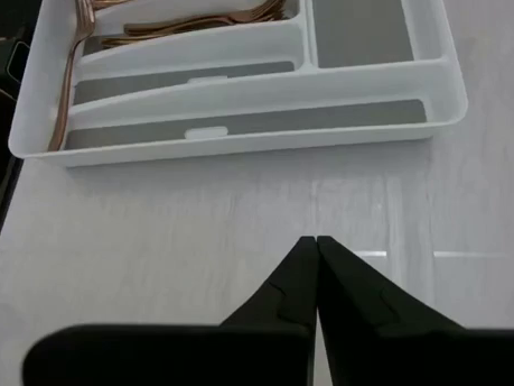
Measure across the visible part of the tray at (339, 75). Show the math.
Actual span ≈ 39.1 cm
Edges: (26, 74), (460, 74)
Span in pixels = 460 - 26 = 434 px
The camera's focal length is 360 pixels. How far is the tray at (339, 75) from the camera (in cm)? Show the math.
Depth = focal length * actual span / span in pixels = 360 * 39.1 / 434 = 32.4 cm
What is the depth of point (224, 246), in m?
0.313
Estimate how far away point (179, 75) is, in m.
0.375
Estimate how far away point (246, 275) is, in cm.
30.2
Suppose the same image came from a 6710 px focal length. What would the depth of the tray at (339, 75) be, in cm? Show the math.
Depth = focal length * actual span / span in pixels = 6710 * 39.1 / 434 = 604.5 cm
